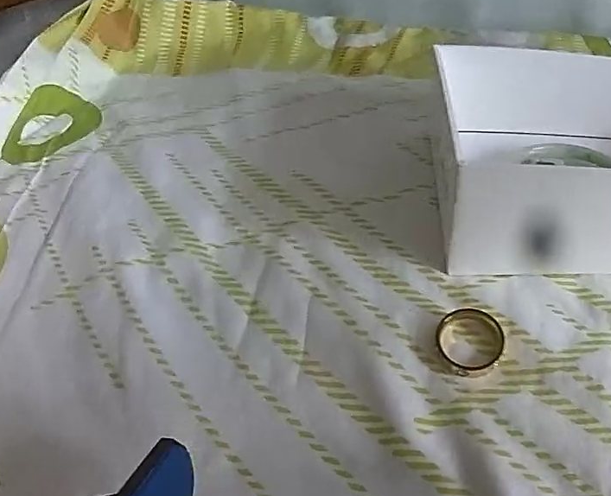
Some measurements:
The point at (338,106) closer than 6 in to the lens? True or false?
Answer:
false
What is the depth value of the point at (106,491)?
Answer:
approximately 5.2 in
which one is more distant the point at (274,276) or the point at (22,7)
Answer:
the point at (22,7)
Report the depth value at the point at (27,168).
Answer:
approximately 9.9 in
